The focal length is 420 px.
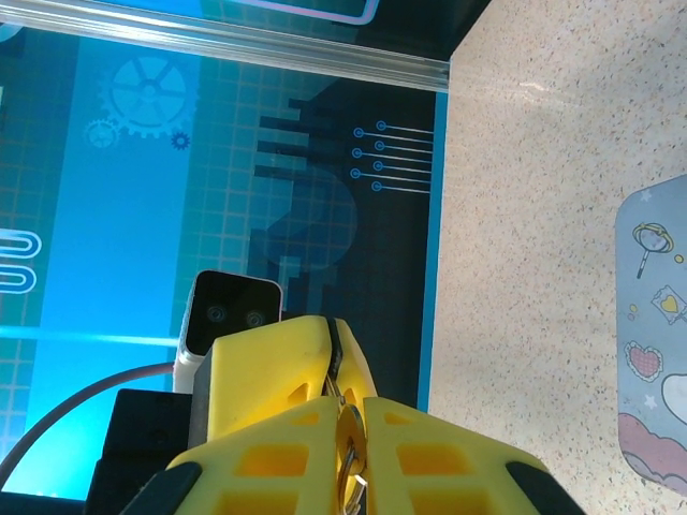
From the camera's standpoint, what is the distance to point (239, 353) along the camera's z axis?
0.114 metres

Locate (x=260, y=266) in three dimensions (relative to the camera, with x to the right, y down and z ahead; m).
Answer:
(-0.139, 0.008, 0.692)

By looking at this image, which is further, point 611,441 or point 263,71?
point 263,71

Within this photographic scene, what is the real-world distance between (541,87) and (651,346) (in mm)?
322

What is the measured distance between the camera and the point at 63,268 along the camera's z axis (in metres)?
0.646

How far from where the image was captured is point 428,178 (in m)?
0.748

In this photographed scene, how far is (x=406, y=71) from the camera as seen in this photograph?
0.731 m

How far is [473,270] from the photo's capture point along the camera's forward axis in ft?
1.730

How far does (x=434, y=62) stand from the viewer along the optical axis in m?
0.727

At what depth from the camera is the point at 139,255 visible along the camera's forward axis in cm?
66.5

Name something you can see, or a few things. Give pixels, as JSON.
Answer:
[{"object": "key", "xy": [349, 456]}]

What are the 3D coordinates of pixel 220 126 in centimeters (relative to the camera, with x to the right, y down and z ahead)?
(-20.8, -22.7, 69.9)

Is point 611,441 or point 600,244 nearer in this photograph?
point 611,441

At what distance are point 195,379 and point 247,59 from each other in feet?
2.272

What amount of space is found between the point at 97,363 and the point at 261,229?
32.7cm

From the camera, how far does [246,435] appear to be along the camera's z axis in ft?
0.239

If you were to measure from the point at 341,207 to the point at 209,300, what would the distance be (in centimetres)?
54.2

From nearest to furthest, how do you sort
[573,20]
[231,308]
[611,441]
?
[231,308] < [611,441] < [573,20]
